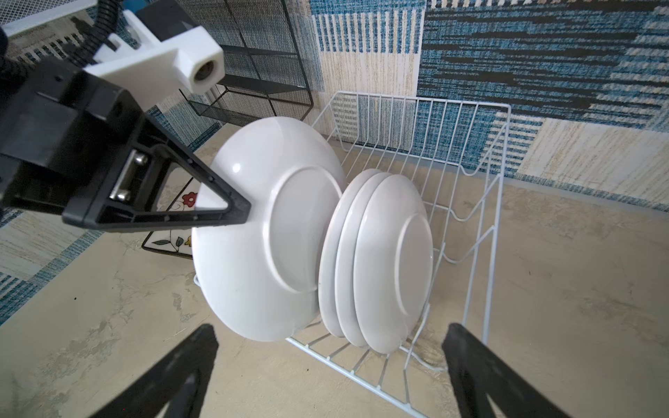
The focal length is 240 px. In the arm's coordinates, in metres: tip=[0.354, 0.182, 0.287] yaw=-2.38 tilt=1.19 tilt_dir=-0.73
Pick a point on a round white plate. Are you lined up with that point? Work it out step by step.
Round white plate: at (393, 246)
Where the gripper would land, going straight down: (369, 402)
Error right in the image ≈ 0.043 m
Error up in the image ≈ 0.100 m
Image right, in the arm's axes = (cos(yaw), sin(yaw)) = (cos(-2.38), sin(-2.38)) = (-0.724, -0.690)
Image up, in the arm's axes = (-sin(yaw), cos(yaw)) = (0.690, -0.724)
Move = error right × image right + error up × image up = 0.043 × (-0.724, -0.690) + 0.100 × (0.690, -0.724) = (0.038, -0.102) m
New position = tip + move = (0.354, 0.182) + (0.038, -0.102) = (0.392, 0.080) m
Distance to move = √(0.038² + (-0.102)²) = 0.109 m
Lined up (within 0.02 m)? 0.109 ≥ 0.02, so no
